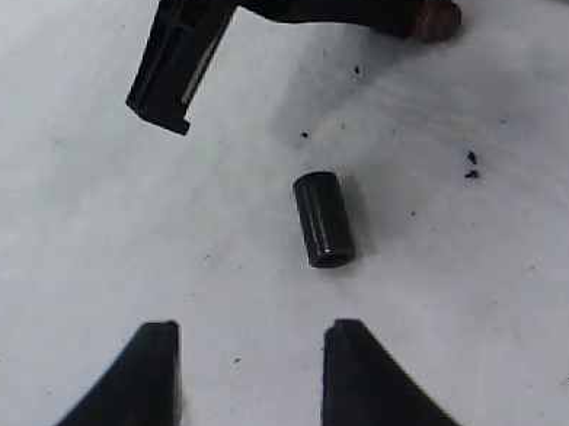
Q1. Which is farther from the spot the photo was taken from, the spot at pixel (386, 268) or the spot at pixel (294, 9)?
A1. I'd go with the spot at pixel (386, 268).

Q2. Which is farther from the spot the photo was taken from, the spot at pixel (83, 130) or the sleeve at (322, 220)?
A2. I'd go with the spot at pixel (83, 130).

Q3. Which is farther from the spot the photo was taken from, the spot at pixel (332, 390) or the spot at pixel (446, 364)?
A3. I'd go with the spot at pixel (446, 364).

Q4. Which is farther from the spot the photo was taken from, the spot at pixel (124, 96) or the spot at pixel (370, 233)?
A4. I'd go with the spot at pixel (124, 96).

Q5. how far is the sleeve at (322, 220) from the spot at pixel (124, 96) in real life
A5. It's about 5.3 in.

